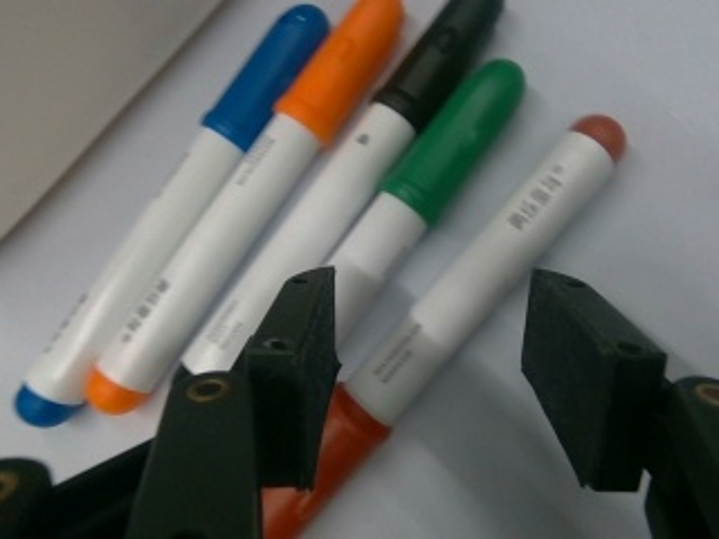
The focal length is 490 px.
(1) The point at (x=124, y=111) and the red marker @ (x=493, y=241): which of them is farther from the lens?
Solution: the point at (x=124, y=111)
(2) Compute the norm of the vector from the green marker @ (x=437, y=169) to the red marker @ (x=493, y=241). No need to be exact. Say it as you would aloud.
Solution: two centimetres
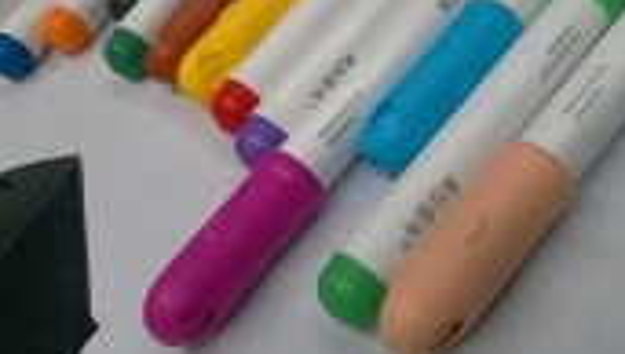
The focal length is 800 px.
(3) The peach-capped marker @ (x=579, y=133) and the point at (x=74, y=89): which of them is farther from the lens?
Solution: the point at (x=74, y=89)
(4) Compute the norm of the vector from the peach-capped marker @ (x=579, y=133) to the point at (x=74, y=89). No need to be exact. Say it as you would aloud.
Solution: fifteen centimetres
